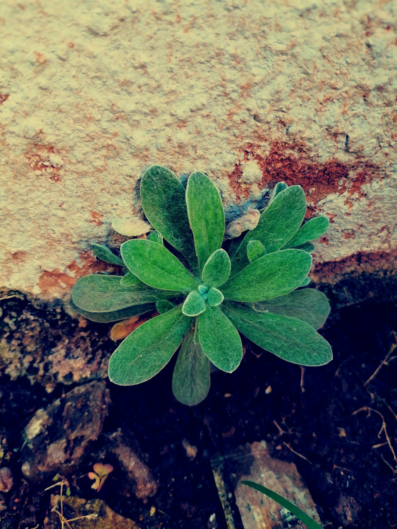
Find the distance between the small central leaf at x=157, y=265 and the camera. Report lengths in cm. roughly 17.8 cm
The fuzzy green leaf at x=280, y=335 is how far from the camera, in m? roughly 0.181 m
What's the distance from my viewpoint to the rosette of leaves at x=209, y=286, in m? roughly 0.186 m
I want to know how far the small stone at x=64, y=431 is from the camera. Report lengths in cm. roughly 18.5 cm
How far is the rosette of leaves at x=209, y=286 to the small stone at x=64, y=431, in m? roughly 0.099 m
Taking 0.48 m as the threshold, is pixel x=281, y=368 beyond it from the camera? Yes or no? no
